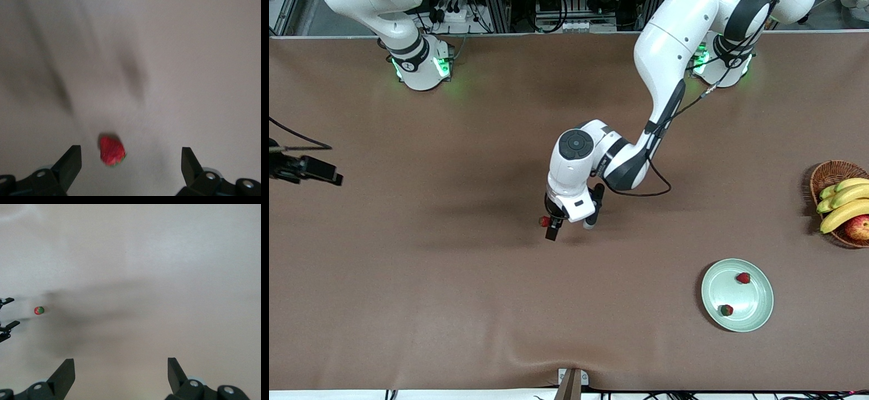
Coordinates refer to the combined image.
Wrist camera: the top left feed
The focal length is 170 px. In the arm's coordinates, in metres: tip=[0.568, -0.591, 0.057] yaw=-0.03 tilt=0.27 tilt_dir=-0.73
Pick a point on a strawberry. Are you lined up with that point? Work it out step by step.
Strawberry: pixel (111, 151)
Spot straight below the gripper: (124, 127)
Gap right in the picture ~ -0.018 m
Gap up in the picture ~ -0.023 m
Picture right, in the arm's axes = (cos(yaw), sin(yaw)) = (cos(-0.03), sin(-0.03)) = (1.000, -0.030)
Picture up, in the arm's axes = (-sin(yaw), cos(yaw)) = (0.030, 1.000)
Move = gap right * picture right + gap up * picture up = -0.018 * (1.000, -0.030) + (-0.023) * (0.030, 1.000) = (-0.019, -0.022) m
Target = tip + move = (0.568, -0.591) + (-0.019, -0.022) = (0.549, -0.613) m
Distance to move = sqrt((-0.019)**2 + (-0.022)**2) = 0.029 m
Lined up (within 0.02 m)? 0.029 >= 0.02, so no
